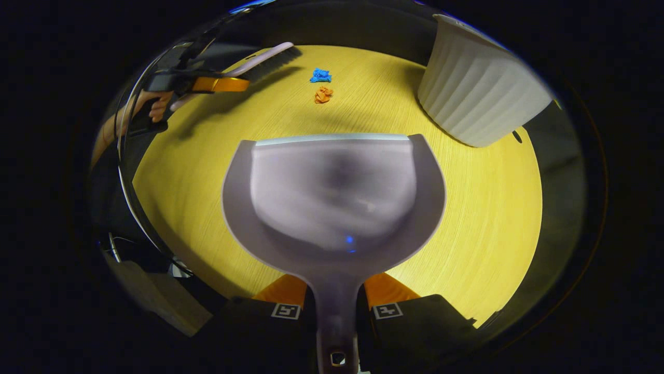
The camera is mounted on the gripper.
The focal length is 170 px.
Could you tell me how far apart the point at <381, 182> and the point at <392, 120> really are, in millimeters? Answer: My estimate is 137 millimeters.
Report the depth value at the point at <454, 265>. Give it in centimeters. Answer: Approximately 15.6 centimeters.
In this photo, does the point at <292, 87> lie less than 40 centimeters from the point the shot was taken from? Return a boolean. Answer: true
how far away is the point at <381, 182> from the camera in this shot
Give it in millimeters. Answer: It's roughly 161 millimeters from the lens.
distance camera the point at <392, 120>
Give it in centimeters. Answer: Maybe 22.5 centimeters.
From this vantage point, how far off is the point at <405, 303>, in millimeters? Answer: It's 61 millimeters away.
